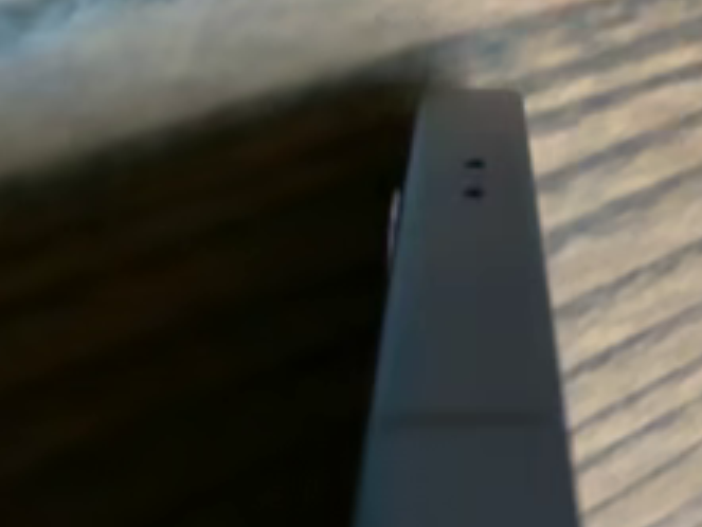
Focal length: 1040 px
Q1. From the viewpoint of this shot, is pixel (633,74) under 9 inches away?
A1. Yep

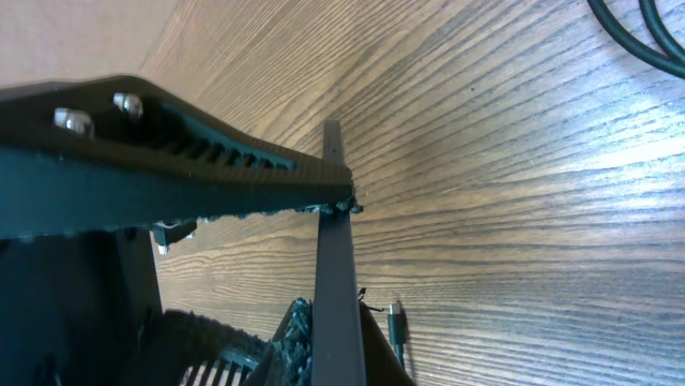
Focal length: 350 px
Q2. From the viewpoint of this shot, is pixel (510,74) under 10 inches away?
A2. Yep

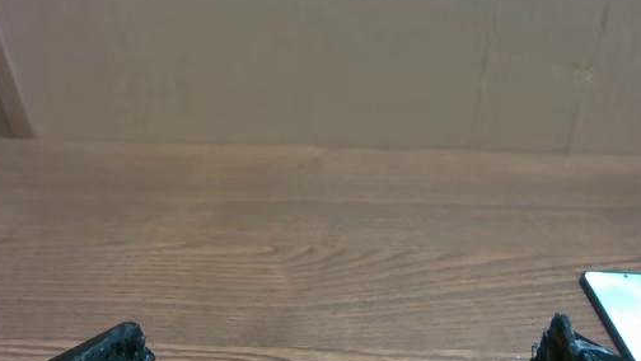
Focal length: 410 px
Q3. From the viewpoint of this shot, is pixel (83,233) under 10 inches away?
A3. Nope

